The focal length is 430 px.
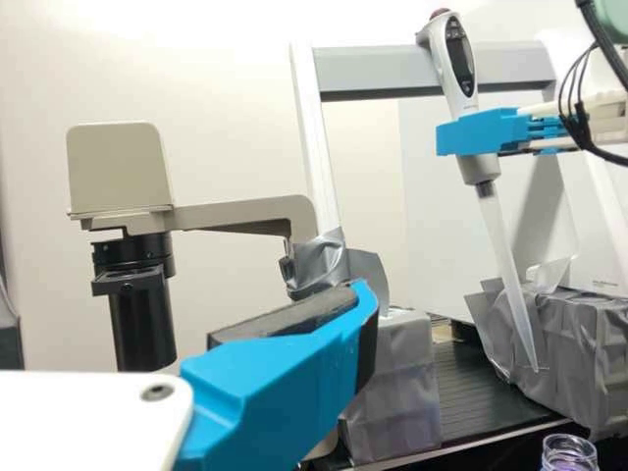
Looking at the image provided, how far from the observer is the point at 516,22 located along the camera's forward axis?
0.504 meters

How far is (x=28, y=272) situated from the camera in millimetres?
928

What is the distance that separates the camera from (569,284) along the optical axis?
1.467ft

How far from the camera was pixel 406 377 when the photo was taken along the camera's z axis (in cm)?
36.9

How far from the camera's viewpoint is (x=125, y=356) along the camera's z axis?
0.338 meters

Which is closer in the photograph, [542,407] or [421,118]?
[542,407]

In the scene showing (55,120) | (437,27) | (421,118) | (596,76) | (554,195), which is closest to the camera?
(437,27)

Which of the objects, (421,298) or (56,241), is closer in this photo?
(421,298)

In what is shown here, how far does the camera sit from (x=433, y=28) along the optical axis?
1.182ft

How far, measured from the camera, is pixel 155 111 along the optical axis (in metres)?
0.963

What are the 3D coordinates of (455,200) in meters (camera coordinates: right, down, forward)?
(0.206, -0.051, 0.627)

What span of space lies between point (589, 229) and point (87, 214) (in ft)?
1.458

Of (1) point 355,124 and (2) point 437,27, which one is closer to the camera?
(2) point 437,27

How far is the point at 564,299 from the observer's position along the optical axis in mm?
412

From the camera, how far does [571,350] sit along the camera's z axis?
1.316ft

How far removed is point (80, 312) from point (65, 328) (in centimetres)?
4.6

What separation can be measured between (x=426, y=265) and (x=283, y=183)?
442 millimetres

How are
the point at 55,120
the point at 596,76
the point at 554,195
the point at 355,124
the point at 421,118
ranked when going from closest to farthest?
the point at 596,76 < the point at 554,195 < the point at 421,118 < the point at 55,120 < the point at 355,124

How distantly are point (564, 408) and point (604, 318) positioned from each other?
98 millimetres

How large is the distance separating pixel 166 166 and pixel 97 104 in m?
0.749

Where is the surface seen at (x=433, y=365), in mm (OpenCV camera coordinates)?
(103, 113, 375)

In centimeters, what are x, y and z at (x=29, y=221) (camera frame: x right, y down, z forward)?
(-60.9, -3.1, 92.9)

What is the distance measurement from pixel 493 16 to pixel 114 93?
780mm
